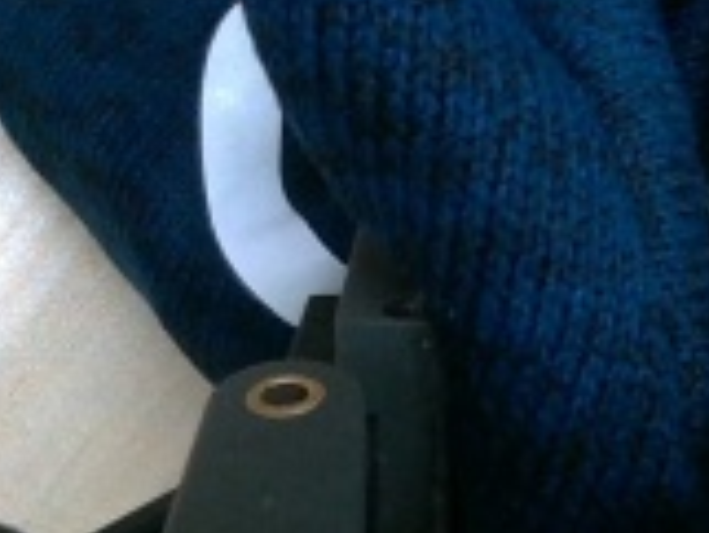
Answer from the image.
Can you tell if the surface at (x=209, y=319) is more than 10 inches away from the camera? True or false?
False.

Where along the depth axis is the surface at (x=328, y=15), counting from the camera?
2.9 inches.

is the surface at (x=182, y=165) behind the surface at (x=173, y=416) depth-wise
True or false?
False.

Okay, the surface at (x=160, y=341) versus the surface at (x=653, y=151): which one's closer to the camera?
It's the surface at (x=653, y=151).

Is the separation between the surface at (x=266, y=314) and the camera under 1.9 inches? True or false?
False.

